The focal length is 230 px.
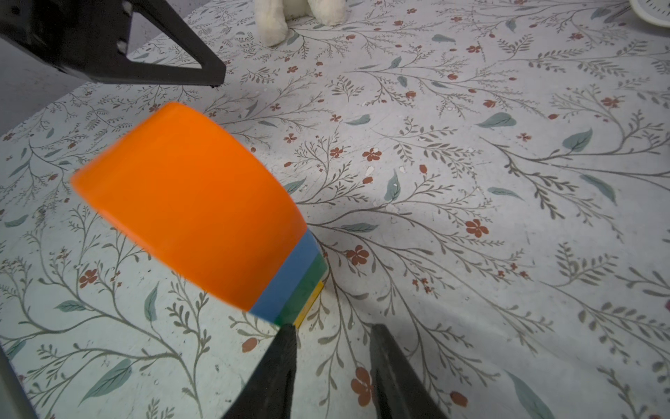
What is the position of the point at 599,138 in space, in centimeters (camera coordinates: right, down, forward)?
(22.4, -5.2, 19.6)

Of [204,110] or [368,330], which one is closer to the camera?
[368,330]

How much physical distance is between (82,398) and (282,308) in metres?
0.181

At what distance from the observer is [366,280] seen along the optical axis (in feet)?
0.544

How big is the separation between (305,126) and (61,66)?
0.597 ft

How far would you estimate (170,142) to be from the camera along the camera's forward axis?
0.186ft

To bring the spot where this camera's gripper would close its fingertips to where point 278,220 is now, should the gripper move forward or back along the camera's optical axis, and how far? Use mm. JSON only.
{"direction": "back", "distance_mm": 28}

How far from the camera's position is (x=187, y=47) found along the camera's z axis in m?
0.168

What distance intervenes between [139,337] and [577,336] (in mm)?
283

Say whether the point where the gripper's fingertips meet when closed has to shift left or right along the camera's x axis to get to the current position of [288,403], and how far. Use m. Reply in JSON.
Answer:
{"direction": "left", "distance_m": 0.017}

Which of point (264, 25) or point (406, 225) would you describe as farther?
point (264, 25)

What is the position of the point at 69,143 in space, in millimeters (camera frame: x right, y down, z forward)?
(-370, -81, 329)

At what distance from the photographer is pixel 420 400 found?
60mm

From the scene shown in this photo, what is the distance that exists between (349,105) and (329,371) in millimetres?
242

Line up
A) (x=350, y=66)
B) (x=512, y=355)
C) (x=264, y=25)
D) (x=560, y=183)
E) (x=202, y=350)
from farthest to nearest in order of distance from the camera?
(x=264, y=25) > (x=350, y=66) > (x=560, y=183) > (x=202, y=350) > (x=512, y=355)

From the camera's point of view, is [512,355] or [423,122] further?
[423,122]

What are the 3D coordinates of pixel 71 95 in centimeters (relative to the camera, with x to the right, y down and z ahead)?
(-46.2, -18.1, 41.3)

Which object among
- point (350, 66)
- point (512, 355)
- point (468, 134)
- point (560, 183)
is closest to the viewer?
point (512, 355)

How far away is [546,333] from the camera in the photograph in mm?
134

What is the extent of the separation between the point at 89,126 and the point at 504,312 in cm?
53.4

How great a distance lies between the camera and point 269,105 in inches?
11.73

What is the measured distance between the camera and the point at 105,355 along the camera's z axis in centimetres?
16.7

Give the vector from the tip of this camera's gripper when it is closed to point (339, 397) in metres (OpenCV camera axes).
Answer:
(0.003, 0.052, 0.039)

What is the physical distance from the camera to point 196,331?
6.52 inches

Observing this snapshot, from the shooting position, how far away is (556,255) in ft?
0.507

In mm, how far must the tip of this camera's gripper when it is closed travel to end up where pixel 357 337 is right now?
62

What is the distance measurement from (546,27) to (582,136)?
0.596 ft
